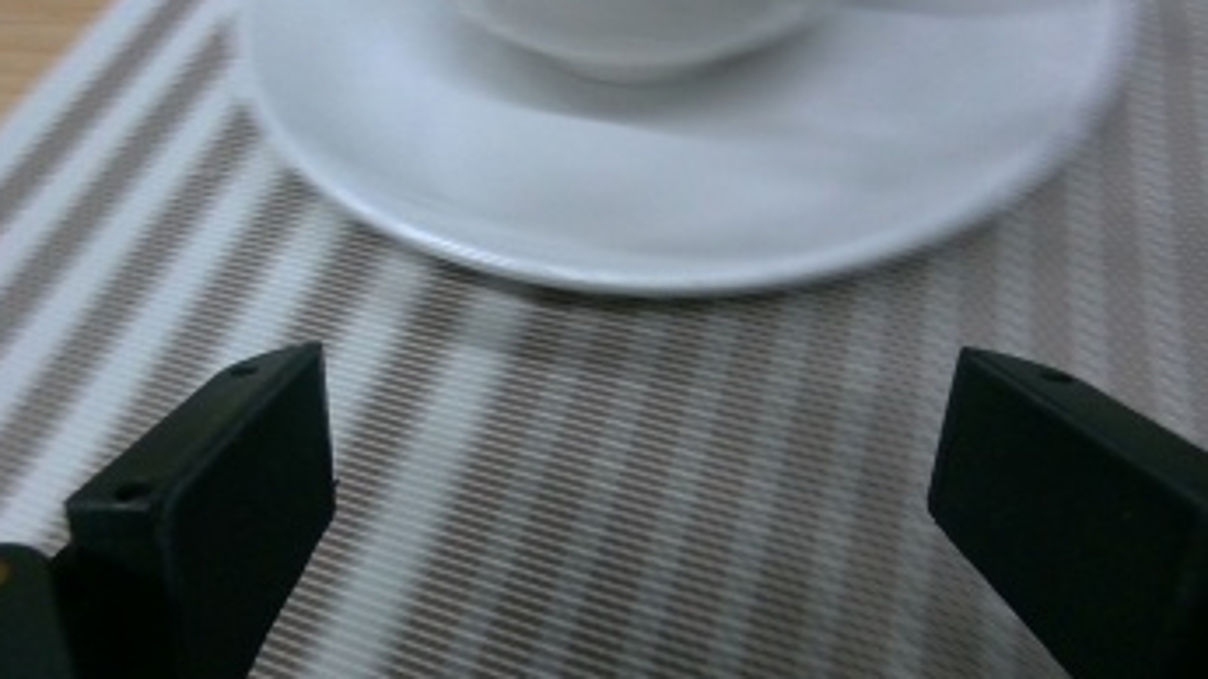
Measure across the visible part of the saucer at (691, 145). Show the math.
True span ≈ 16.4 cm
Opposite edges: (260, 115), (1090, 115)
Apparent span = 1090 − 260 = 830 px
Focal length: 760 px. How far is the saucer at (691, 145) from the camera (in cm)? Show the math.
Distance = focal length × true span / apparent span = 760 × 16.4 / 830 = 15.0 cm
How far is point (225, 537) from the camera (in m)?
0.07
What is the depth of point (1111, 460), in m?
0.07
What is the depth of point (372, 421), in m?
0.14
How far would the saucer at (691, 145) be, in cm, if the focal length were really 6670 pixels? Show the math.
Distance = focal length × true span / apparent span = 6670 × 16.4 / 830 = 131.8 cm
